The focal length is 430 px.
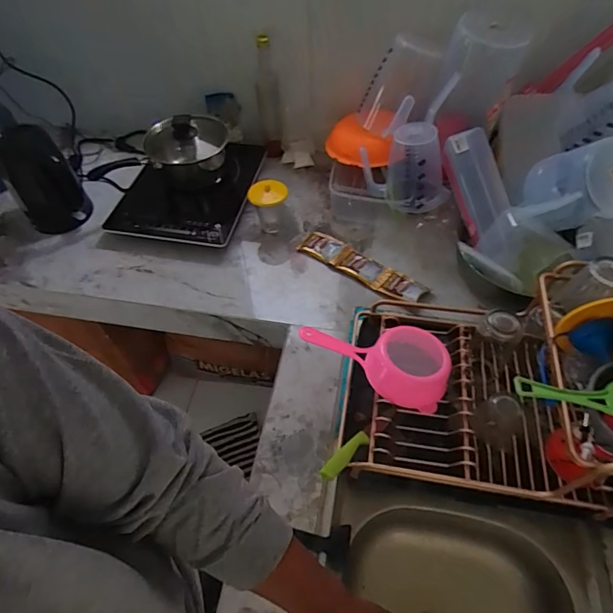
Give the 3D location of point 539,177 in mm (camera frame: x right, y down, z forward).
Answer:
(423, -234, 778)

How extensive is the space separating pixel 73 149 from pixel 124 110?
21.9 cm

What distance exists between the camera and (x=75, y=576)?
10.26 inches

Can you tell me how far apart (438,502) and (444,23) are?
1.106m

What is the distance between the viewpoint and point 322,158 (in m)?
1.160

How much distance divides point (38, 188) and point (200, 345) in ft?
2.137

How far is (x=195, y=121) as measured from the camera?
1.031m

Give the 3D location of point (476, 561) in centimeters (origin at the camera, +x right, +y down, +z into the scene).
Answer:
(25.9, 38.8, 65.2)

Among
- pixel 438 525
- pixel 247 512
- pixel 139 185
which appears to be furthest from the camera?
pixel 139 185

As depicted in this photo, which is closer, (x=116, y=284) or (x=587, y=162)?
(x=587, y=162)

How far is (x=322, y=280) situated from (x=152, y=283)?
358 millimetres

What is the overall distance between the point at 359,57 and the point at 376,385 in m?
0.918

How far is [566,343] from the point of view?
0.553 meters

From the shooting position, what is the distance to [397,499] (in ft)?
2.089

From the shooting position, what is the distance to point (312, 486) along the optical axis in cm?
65.3

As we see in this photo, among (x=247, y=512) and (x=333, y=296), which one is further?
(x=333, y=296)

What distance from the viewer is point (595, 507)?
0.566 metres

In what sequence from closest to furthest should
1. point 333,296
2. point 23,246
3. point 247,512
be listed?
point 247,512
point 333,296
point 23,246

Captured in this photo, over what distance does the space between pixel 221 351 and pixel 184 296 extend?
550 millimetres

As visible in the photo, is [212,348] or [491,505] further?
[212,348]

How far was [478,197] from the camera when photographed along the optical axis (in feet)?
2.803

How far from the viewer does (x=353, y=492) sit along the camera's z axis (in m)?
0.645

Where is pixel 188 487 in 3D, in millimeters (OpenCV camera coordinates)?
(-102, 155, 368)
